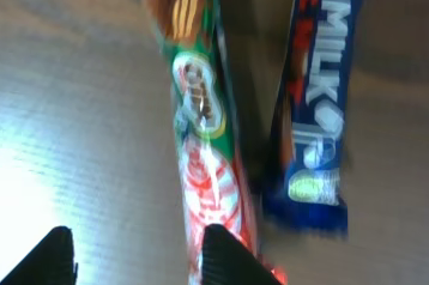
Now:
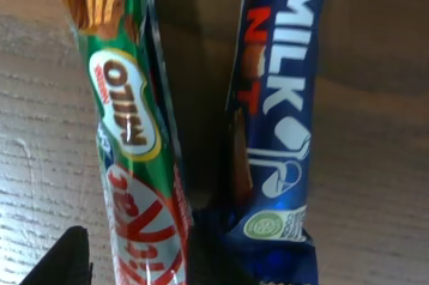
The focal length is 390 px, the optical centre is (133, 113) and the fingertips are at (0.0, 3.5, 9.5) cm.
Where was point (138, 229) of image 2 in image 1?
[206, 188]
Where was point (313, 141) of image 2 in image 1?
[346, 125]
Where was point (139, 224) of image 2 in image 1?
[207, 185]
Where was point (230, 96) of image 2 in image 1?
[280, 87]
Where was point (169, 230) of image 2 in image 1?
[230, 189]
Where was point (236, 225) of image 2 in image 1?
[282, 189]
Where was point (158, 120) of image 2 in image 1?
[223, 108]
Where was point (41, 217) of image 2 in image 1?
[126, 180]
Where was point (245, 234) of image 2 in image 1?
[289, 196]
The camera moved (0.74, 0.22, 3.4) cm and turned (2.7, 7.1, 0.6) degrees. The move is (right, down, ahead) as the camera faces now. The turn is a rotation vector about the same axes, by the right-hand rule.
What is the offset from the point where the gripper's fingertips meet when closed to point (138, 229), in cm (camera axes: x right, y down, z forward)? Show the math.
Match in image 1: (206, 188)
Lens distortion: small
Without the rotation = (206, 188) rotated by (-2.7, -7.1, -0.6) degrees = (158, 205)
Shift in y = 205 - 229 = -24 px
Pixels from centre = 205 - 113 = 92 px
Depth = (focal length × move down - pixels from centre × move ahead) / shift = (390 × 0.22 - 92 × 3.4) / (-24) = (85.8 - 312.8) / (-24) = -227 / (-24) = 9.5 cm
Right of the camera = (x - centre x) × depth / focal length = (138 - 133) × 9.5 / 390 = 0.1 cm
Down from the camera = (y - centre y) × depth / focal length = (229 - 113) × 9.5 / 390 = 2.8 cm
From the fingertips = (right, down, depth) - fingertips = (0.1, 2.8, 9.5) - (0.0, 3.5, 9.5) = (0.1, -0.7, 0.0) cm
Between the fingers? yes
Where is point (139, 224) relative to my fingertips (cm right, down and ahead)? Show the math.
Match in image 1: (207, 185)
Lens distortion: small
Without the rotation = (207, 185) rotated by (-2.7, -7.1, -0.6) degrees = (159, 202)
Shift in y = 202 - 224 = -22 px
Pixels from centre = 202 - 113 = 89 px
Depth = (focal length × move down - pixels from centre × move ahead) / shift = (390 × 0.22 - 89 × 3.4) / (-22) = (85.8 - 302.6) / (-22) = -216.8 / (-22) = 9.9 cm
Right of the camera = (x - centre x) × depth / focal length = (139 - 133) × 9.9 / 390 = 0.2 cm
Down from the camera = (y - centre y) × depth / focal length = (224 - 113) × 9.9 / 390 = 2.8 cm
From the fingertips = (right, down, depth) - fingertips = (0.2, 2.8, 9.9) - (0.0, 3.5, 9.5) = (0.2, -0.7, 0.4) cm
Between the fingers? maybe
